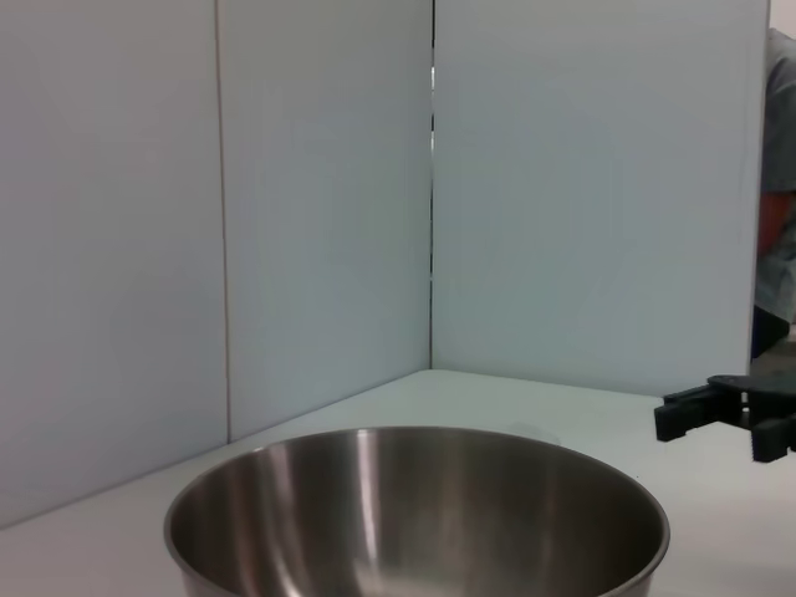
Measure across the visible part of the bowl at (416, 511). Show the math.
True size ≈ 21.8 cm
Edge pixels: (168, 511), (663, 511)
Size in the image = 663 − 168 = 495 px
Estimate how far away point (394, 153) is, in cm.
93.6
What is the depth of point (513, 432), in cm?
74.7
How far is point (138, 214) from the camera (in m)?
0.60
